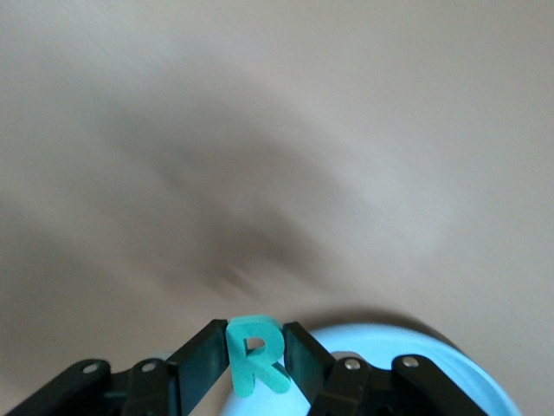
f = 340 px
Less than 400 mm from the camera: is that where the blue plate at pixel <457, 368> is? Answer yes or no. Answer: yes
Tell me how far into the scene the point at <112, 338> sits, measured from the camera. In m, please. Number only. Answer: 0.236
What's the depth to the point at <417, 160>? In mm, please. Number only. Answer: 207
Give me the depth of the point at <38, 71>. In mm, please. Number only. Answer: 216
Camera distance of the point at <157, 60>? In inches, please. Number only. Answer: 8.3
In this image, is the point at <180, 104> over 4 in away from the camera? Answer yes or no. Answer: yes
